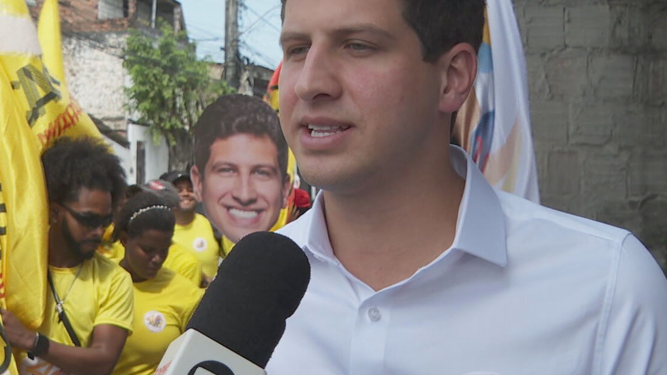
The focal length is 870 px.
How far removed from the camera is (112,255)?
180 inches

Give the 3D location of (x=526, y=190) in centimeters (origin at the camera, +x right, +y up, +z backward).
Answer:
(66, -1, -310)

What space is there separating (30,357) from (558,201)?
335cm

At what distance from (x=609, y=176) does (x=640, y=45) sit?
0.77 metres

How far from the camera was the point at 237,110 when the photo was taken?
3.27 meters

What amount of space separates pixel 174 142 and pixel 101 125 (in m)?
2.71

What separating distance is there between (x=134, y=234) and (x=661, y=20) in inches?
129

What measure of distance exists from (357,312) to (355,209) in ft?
0.70

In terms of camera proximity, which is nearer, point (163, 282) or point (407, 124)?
point (407, 124)

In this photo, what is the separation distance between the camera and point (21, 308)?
9.13 ft

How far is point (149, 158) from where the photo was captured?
102ft

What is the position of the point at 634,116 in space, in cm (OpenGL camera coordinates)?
(170, 40, -516)

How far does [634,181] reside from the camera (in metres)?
5.15

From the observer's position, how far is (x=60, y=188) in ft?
10.1

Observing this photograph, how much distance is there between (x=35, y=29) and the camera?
3169 mm

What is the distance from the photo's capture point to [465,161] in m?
1.76

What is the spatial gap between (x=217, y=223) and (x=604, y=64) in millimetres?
2913

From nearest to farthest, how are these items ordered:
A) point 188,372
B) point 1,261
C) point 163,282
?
point 188,372 → point 1,261 → point 163,282

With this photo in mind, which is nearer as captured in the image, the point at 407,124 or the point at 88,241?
the point at 407,124

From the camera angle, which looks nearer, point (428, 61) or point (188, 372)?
point (188, 372)

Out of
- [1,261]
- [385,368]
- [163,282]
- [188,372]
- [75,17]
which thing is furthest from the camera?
[75,17]

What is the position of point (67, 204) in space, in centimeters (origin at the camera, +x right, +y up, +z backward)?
(-95, -6, -307)

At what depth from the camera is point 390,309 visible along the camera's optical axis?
1.55 metres
